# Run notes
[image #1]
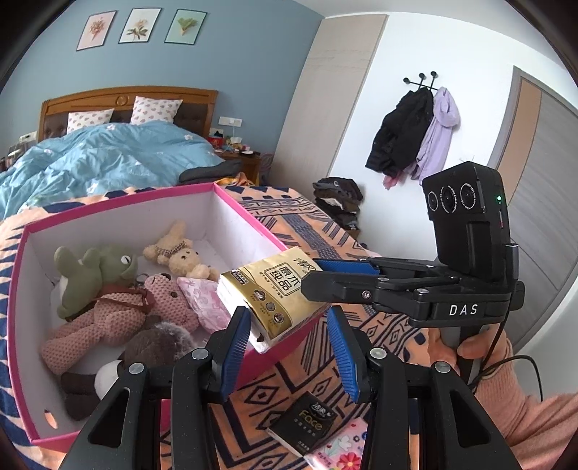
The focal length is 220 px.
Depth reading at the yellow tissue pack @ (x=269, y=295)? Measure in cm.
13
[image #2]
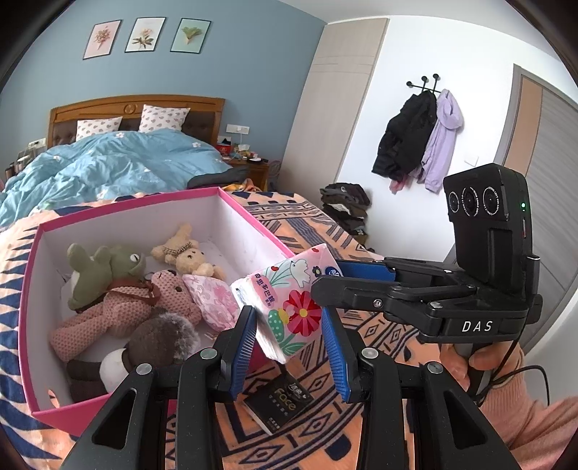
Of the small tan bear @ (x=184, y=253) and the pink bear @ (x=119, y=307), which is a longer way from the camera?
small tan bear
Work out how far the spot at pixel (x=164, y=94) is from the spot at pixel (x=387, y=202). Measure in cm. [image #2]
209
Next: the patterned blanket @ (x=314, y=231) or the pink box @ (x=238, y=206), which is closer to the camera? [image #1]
pink box
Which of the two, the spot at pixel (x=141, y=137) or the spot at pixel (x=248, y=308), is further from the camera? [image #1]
spot at pixel (x=141, y=137)
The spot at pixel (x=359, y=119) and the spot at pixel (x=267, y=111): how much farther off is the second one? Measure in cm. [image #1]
49
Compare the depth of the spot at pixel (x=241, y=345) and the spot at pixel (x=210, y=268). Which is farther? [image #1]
spot at pixel (x=210, y=268)
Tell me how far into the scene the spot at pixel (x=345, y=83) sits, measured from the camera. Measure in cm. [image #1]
149
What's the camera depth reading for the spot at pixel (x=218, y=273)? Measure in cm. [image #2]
29
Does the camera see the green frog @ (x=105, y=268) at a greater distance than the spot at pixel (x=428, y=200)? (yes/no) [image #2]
no
